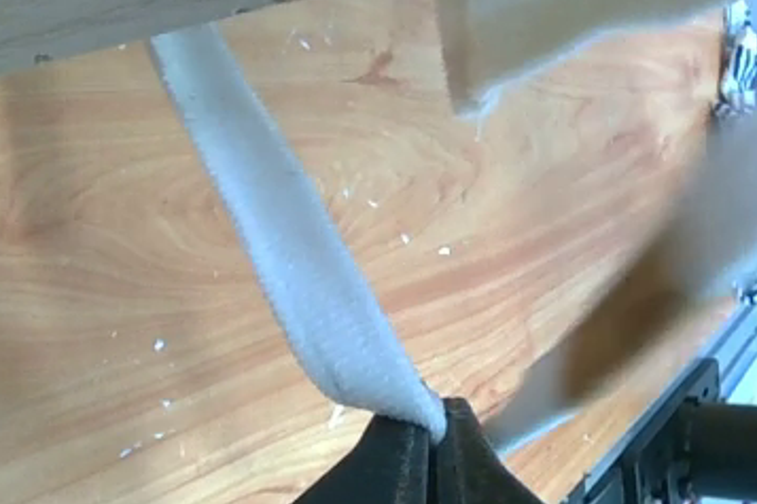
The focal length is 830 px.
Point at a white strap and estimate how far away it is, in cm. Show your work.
Pixel: (348, 350)
Edges: (253, 263), (330, 218)
Size in the image = √((330 - 253)² + (263 - 218)²) = 89 px
Physical size ≈ 1.3 cm
Distance from the camera = focal length × physical size / size in the image = 830 × 1.3 / 89 = 12.1 cm
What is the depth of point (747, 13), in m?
0.692
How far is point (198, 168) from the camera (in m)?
0.210
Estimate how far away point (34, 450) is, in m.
0.172
